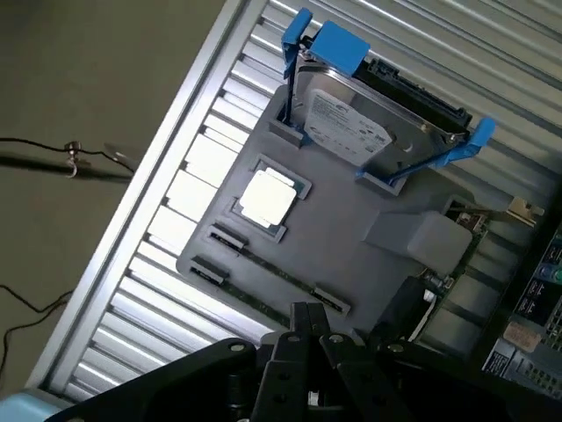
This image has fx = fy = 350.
the grey holder at column 334, row 238 depth from viewpoint = 33 cm.
line length the square silver processor chip at column 268, row 198 to the grey holder at column 334, row 238 = 7 cm.
the ram at column 271, row 269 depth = 32 cm.
real distance the spot at pixel column 438, row 240 to the ram at column 271, row 269 = 16 cm.
camera depth of the square silver processor chip at column 268, row 198 = 31 cm.
the spot at pixel column 44, row 120 depth from viewpoint = 121 cm.
the spot at pixel column 285, row 25 range from camera = 34 cm.
